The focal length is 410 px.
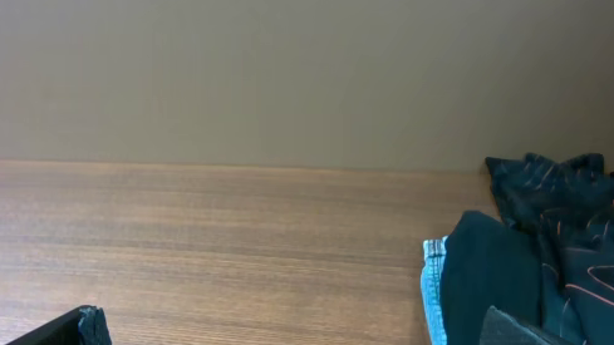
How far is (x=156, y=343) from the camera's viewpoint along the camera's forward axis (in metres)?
0.324

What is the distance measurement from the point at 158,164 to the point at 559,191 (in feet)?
1.849

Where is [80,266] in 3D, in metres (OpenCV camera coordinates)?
(-0.235, 0.098, 0.412)

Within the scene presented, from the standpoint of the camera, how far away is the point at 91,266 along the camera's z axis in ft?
1.353

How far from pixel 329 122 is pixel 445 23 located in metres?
0.199

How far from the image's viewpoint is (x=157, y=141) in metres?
0.633

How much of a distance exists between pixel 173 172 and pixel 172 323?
0.318 metres

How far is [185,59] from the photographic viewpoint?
569 millimetres

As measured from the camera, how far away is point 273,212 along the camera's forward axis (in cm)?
51.2

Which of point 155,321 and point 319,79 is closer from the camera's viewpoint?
point 155,321

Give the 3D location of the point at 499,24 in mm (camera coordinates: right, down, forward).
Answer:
(241, -186, 519)

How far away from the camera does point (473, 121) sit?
0.581m

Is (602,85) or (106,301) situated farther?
(602,85)

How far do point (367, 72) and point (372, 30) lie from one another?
5.4 centimetres

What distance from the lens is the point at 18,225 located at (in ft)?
1.598

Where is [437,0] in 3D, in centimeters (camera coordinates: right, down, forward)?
(16.2, -21.3, 51.1)

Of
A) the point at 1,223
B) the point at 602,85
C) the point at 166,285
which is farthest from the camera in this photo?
the point at 602,85

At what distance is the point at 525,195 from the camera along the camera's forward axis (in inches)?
19.55

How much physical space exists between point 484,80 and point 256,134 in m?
0.326

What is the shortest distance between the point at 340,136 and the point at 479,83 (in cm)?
20.0

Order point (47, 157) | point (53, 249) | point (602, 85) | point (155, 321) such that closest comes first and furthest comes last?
point (155, 321) → point (53, 249) → point (602, 85) → point (47, 157)

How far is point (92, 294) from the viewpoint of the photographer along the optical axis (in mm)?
375
